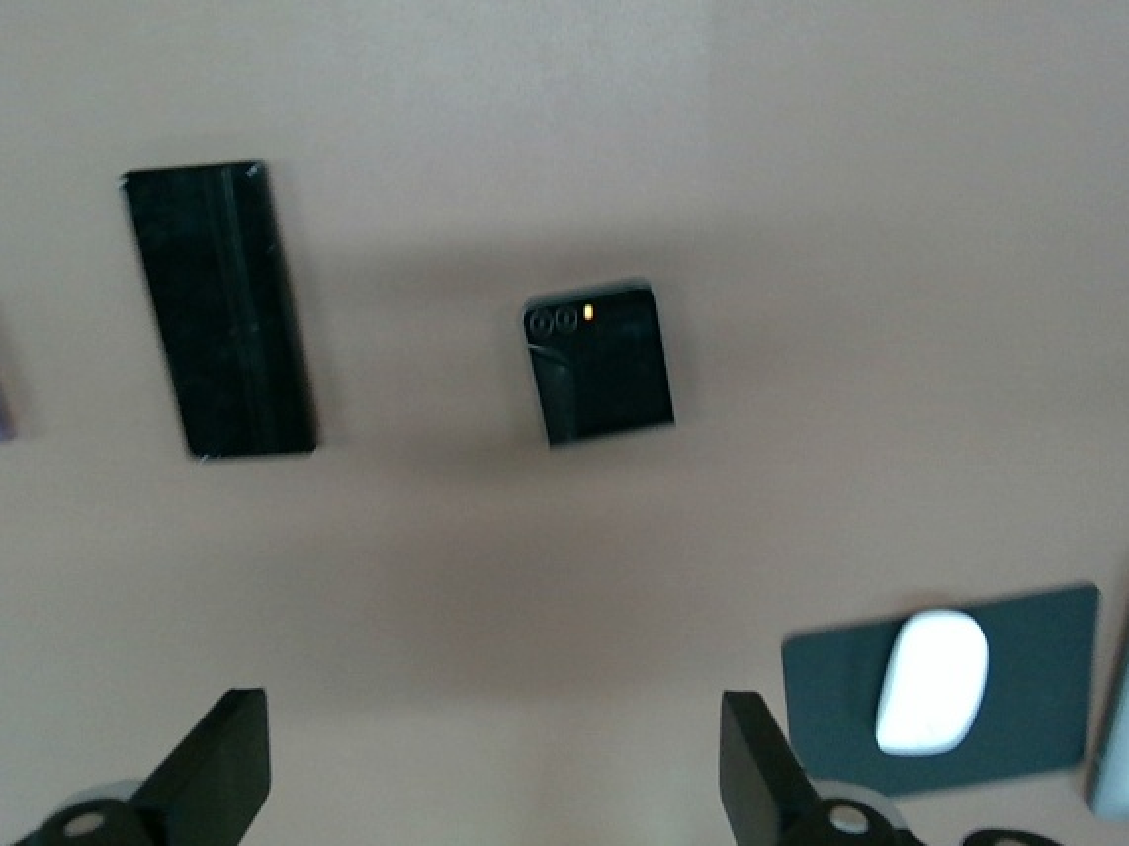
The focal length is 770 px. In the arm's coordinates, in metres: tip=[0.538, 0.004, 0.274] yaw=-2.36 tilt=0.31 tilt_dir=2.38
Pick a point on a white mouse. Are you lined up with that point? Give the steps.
White mouse: at (936, 676)
Where the gripper would land: (519, 337)
Error right in the picture ~ 0.259 m
Error up in the picture ~ -0.223 m
Picture right, in the arm's axes = (cos(yaw), sin(yaw)) = (cos(-2.36), sin(-2.36)) = (-0.710, -0.704)
Picture up, in the arm's axes = (-sin(yaw), cos(yaw)) = (0.704, -0.710)
Move = error right * picture right + error up * picture up = 0.259 * (-0.710, -0.704) + (-0.223) * (0.704, -0.710) = (-0.341, -0.024) m
Target = tip + move = (0.538, 0.004) + (-0.341, -0.024) = (0.197, -0.020) m
Distance to move = sqrt((-0.341)**2 + (-0.024)**2) = 0.342 m
Lined up (within 0.02 m)? 0.342 >= 0.02, so no
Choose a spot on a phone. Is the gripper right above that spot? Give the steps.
Phone: at (598, 352)
Where the gripper would land: (519, 337)
Error right in the picture ~ 0.043 m
Error up in the picture ~ -0.008 m
Picture right, in the arm's axes = (cos(yaw), sin(yaw)) = (cos(-2.36), sin(-2.36)) = (-0.710, -0.704)
Picture up, in the arm's axes = (-sin(yaw), cos(yaw)) = (0.704, -0.710)
Move = error right * picture right + error up * picture up = 0.043 * (-0.710, -0.704) + (-0.008) * (0.704, -0.710) = (-0.036, -0.025) m
Target = tip + move = (0.538, 0.004) + (-0.036, -0.025) = (0.502, -0.021) m
Distance to move = sqrt((-0.036)**2 + (-0.025)**2) = 0.044 m
Lined up (within 0.02 m)? 0.044 >= 0.02, so no
